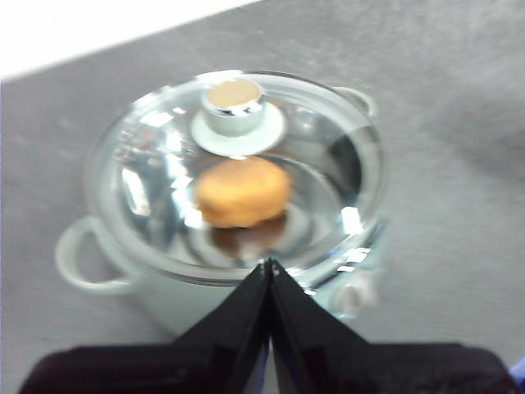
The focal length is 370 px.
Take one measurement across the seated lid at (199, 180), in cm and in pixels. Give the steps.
Physical size ≈ 23.2 cm
Edge pixels: (88, 197), (381, 153)
Size in pixels = √((381 − 88)² + (197 − 153)²) = 296 px
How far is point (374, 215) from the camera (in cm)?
26.2
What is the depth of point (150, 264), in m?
0.24
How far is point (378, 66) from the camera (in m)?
0.63
